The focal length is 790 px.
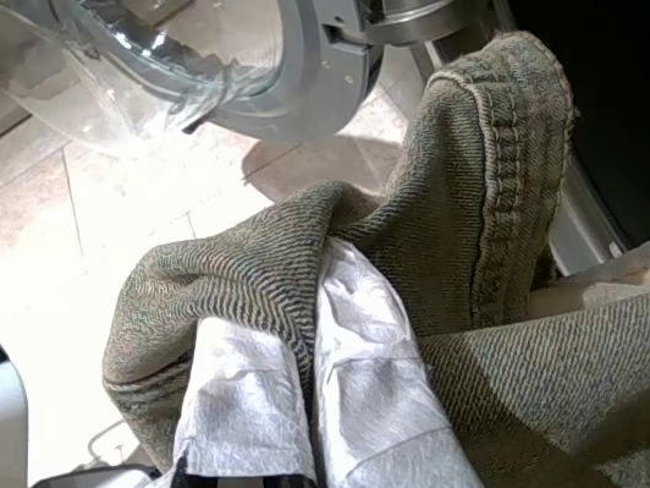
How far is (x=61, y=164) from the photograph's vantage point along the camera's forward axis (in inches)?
61.78

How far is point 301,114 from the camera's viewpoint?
0.748 m

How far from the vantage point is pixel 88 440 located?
1.147 metres

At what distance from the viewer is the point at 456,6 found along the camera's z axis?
580 millimetres

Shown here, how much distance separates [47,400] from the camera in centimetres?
122.1

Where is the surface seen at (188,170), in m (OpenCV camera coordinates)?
(-0.244, -0.130, 1.410)

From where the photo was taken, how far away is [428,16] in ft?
1.918

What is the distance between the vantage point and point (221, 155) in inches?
54.90

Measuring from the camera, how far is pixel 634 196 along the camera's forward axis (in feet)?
1.910

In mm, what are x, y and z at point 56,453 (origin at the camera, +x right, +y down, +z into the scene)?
(-408, 318, 1155)

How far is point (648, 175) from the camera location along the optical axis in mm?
587

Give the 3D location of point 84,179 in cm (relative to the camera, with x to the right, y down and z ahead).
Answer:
(-46.8, -12.6, 151.7)
